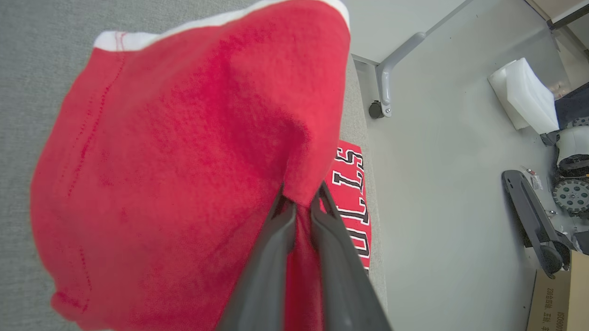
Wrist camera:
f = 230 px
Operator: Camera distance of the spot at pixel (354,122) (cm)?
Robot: 28.9 centimeters
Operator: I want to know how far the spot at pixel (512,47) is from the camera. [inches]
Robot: 63.8 inches
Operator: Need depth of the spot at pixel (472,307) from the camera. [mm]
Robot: 795 millimeters
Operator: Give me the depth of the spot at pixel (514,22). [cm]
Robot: 184.3 centimeters
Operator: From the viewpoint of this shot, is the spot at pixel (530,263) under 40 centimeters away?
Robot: No
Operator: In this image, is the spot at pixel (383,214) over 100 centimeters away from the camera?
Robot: No
